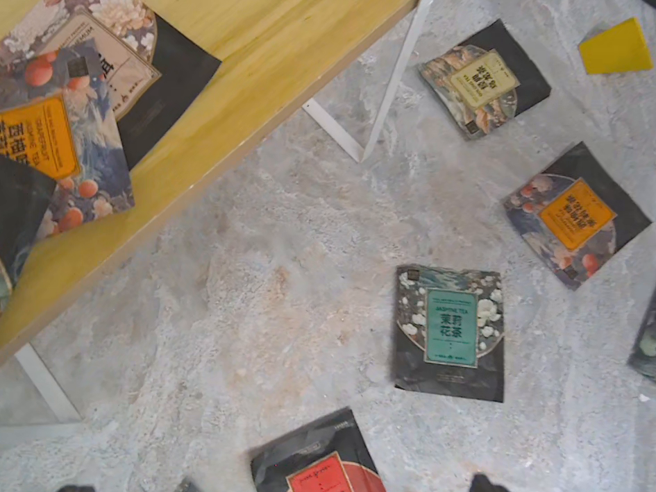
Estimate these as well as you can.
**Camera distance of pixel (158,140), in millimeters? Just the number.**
186

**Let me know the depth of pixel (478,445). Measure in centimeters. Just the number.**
32.8

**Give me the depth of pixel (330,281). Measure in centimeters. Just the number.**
34.7

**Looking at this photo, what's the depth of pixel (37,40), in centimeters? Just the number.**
19.2

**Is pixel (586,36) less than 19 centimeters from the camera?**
nope

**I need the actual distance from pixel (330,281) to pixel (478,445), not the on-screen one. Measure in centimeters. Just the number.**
14.3

